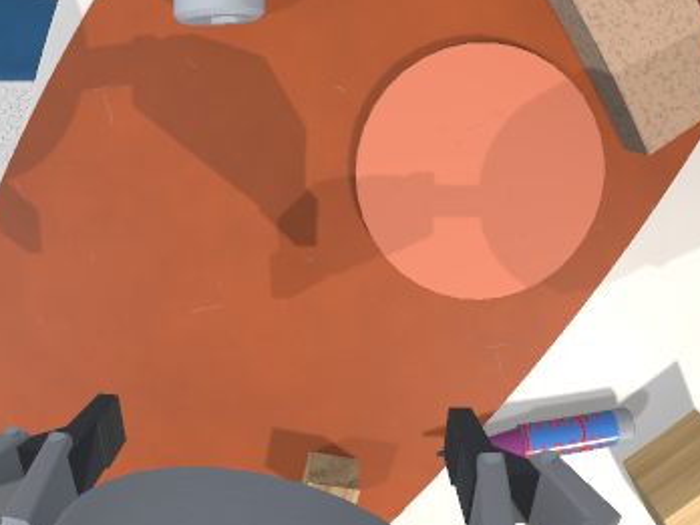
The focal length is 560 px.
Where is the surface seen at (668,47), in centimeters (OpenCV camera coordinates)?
(11.9, -8.0, 17.5)

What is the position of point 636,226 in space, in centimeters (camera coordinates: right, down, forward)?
(12.2, -1.5, 21.7)

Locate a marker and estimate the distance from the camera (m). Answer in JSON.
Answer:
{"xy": [568, 433], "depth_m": 0.229}

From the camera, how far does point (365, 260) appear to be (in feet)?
0.712

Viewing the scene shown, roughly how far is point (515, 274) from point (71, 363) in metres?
0.194

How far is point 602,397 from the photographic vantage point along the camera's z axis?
243mm

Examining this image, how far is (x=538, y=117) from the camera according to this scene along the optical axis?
19.9 cm

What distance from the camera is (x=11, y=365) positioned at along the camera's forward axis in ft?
0.739

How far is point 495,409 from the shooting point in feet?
0.788

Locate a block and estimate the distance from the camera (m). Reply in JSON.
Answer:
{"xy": [332, 475], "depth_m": 0.229}

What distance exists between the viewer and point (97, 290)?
0.710ft

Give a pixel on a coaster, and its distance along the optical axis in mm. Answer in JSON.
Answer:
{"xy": [479, 171], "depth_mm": 204}

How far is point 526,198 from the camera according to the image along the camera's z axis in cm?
20.8

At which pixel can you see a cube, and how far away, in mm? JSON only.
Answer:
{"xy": [692, 485], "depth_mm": 214}

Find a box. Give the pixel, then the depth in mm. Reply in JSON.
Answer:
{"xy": [624, 13], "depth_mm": 172}

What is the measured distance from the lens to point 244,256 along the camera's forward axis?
8.45 inches
